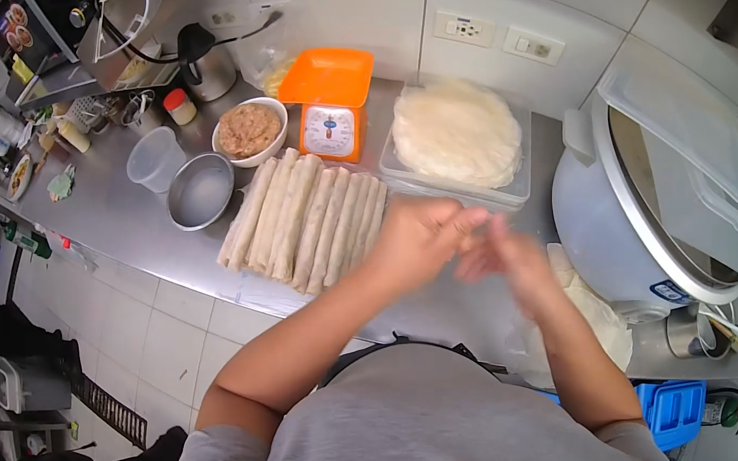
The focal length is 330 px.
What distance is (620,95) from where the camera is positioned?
0.29m

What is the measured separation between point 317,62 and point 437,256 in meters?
0.49

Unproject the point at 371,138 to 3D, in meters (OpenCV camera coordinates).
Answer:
(0.002, -0.199, 0.701)

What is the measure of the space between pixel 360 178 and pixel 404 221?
34.0cm

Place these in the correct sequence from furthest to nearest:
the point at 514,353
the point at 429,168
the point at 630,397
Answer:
the point at 429,168 → the point at 514,353 → the point at 630,397

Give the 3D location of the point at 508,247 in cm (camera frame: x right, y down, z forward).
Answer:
(13.6, 1.5, 30.4)

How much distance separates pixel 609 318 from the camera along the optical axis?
1.545ft

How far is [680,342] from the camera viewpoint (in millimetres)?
461

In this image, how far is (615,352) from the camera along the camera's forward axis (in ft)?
1.60

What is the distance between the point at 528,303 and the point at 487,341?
317 millimetres

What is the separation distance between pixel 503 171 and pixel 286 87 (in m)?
0.45

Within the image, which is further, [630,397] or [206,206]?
[206,206]

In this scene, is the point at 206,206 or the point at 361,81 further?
the point at 206,206

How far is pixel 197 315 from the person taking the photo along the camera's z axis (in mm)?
1477

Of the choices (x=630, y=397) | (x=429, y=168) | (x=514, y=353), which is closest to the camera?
(x=630, y=397)

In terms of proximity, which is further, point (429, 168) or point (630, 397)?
point (429, 168)

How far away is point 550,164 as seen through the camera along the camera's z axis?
0.60 meters

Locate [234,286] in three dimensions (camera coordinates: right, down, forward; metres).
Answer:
(-0.268, 0.106, 0.610)

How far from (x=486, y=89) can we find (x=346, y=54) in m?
0.34

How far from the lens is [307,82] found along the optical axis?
1.876ft

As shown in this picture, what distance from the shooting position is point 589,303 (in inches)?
19.72

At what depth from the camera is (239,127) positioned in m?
0.64

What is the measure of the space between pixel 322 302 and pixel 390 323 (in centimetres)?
43.5
